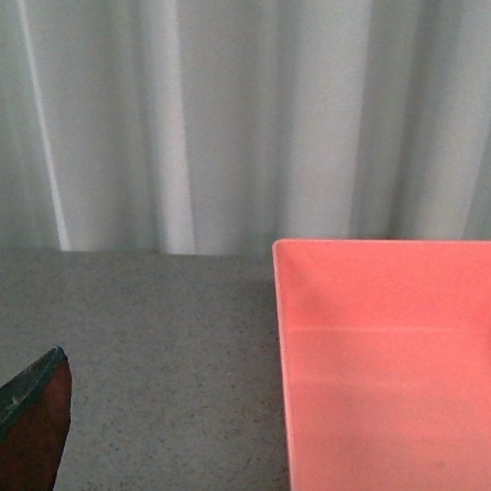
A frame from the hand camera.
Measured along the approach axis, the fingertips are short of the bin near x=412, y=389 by 0.296 meters.
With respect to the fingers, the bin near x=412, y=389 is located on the right.
